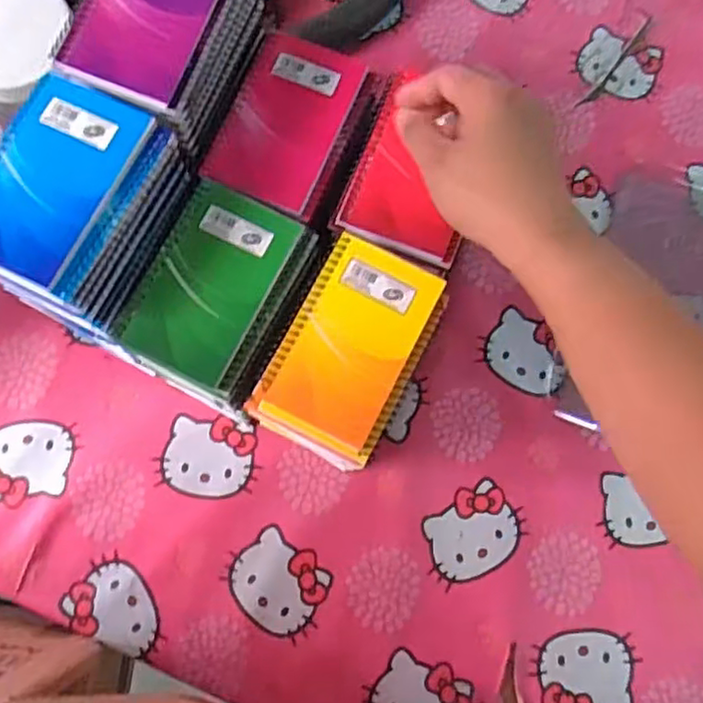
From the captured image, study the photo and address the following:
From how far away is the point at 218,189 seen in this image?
1.550 feet

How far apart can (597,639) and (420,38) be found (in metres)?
0.585

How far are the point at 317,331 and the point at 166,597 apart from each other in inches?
10.99

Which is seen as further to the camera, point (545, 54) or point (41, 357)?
point (545, 54)

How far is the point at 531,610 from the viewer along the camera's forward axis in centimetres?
57.4

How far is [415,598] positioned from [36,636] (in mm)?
310

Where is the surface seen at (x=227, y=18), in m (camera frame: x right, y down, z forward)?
(-0.086, -0.232, 0.468)

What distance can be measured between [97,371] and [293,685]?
0.318 meters

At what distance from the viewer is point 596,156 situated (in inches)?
25.80

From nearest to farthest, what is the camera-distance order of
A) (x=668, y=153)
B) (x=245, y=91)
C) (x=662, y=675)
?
(x=245, y=91)
(x=662, y=675)
(x=668, y=153)

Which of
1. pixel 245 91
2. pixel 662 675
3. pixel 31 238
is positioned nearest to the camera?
pixel 31 238

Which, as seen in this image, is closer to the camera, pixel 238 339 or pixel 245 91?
pixel 238 339

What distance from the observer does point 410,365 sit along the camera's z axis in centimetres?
46.2

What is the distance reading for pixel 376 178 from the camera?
49.2 centimetres

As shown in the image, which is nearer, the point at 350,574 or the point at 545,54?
the point at 350,574

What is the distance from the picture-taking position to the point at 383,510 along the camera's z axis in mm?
586

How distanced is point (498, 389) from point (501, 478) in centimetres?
8.0

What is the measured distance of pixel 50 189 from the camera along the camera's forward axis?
429 millimetres

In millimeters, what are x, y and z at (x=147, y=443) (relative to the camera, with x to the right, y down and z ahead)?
(-179, 81, 590)

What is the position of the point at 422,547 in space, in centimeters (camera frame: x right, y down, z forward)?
(6.2, 17.0, 58.2)

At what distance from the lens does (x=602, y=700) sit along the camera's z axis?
55.9cm

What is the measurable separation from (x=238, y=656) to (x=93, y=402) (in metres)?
0.251

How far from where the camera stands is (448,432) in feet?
1.975
